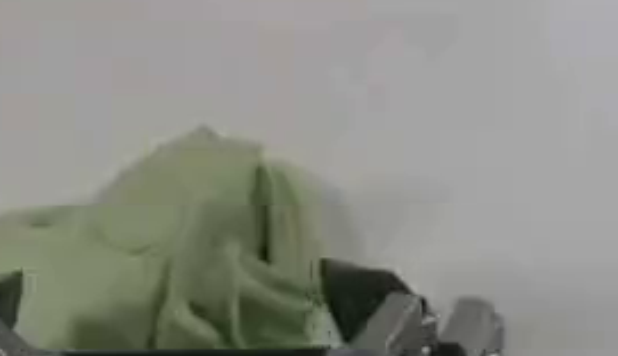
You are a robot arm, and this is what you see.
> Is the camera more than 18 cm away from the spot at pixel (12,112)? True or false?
true
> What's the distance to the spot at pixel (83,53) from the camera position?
Somewhere near 46.8 cm.
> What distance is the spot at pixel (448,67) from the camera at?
Somewhere near 44.2 cm.
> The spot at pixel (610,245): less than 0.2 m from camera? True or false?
false
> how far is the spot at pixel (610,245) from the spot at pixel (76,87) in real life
Roughly 28.7 cm.
